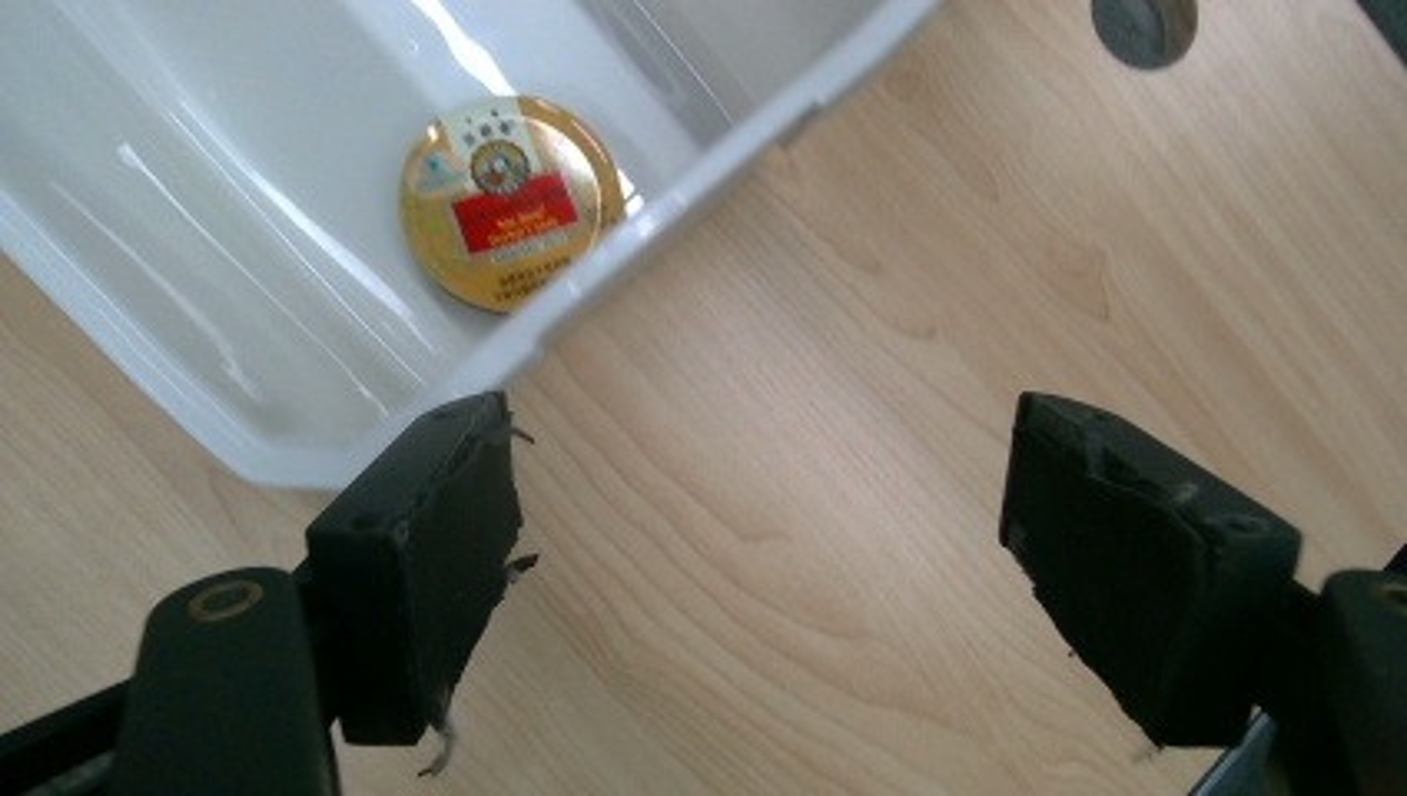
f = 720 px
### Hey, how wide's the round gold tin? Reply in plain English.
To fit around the round gold tin, the fingers should spread 6.8 cm.

